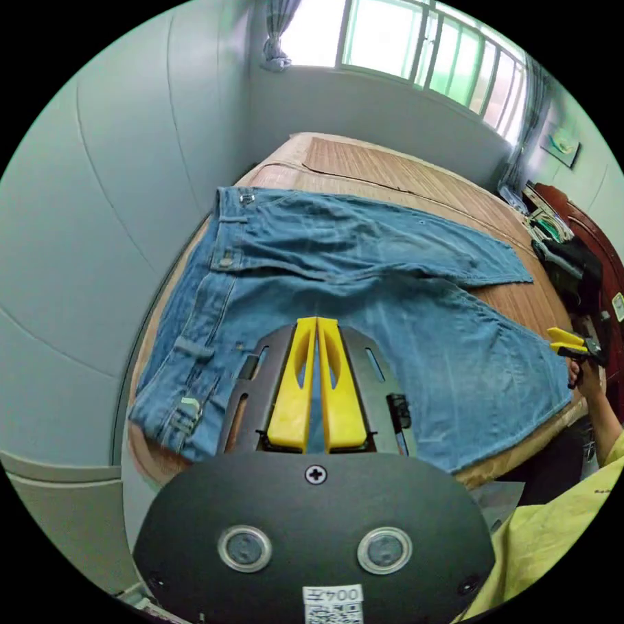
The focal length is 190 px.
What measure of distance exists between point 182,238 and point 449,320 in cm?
137.5

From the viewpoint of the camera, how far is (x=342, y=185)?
51.1 cm

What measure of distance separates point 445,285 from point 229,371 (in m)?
0.38

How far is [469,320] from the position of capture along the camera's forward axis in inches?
11.73

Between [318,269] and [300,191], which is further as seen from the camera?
[300,191]

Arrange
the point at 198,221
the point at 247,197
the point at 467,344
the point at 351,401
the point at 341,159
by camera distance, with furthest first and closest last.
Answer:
the point at 198,221 > the point at 341,159 > the point at 247,197 > the point at 467,344 > the point at 351,401

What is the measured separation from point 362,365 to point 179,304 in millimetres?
246

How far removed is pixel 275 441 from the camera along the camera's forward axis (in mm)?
58

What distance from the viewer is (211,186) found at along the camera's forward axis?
117.8 cm

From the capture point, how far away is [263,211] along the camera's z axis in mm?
351

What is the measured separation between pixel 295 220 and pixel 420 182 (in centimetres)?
69.6

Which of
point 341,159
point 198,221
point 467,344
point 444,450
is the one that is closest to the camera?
point 444,450

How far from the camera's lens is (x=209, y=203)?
1.21 meters

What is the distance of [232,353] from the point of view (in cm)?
21.5

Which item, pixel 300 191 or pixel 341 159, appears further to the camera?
pixel 341 159

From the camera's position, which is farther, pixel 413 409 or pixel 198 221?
pixel 198 221

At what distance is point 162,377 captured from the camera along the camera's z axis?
17.6 cm

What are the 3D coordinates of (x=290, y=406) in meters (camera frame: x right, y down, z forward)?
(-0.009, 0.036, 0.069)

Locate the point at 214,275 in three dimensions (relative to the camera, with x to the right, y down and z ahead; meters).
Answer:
(-0.136, -0.052, 0.250)

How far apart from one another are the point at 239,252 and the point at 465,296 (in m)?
0.42

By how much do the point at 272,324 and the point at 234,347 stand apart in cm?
5.6

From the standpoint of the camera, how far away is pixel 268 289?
26.2 cm

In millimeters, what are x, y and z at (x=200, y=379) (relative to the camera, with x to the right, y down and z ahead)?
(-126, 75, 190)
